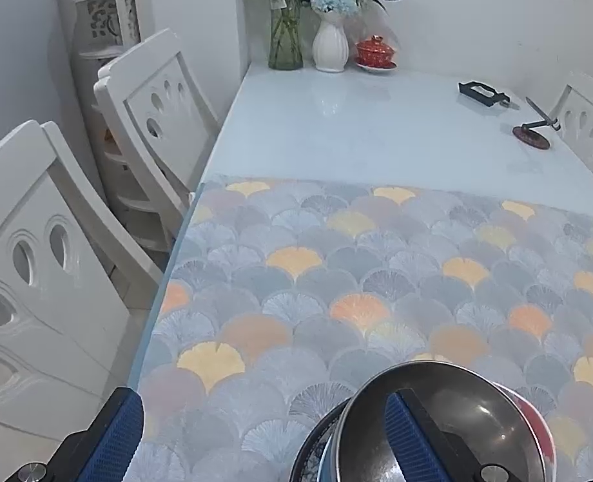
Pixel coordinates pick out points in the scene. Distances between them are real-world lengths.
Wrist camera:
Question: The spot at (x=130, y=89) and the spot at (x=580, y=120): distance?
Answer: 1.040 m

Question: What's the distance from my viewpoint to the spot at (x=346, y=294)?
Answer: 0.383 m

Question: How far is the spot at (x=201, y=232) located from the spot at (x=414, y=315)?
Answer: 0.246 m

Question: Along the optical axis, what's the offset from the spot at (x=130, y=89) to the spot at (x=580, y=120)?
Answer: 0.257 m

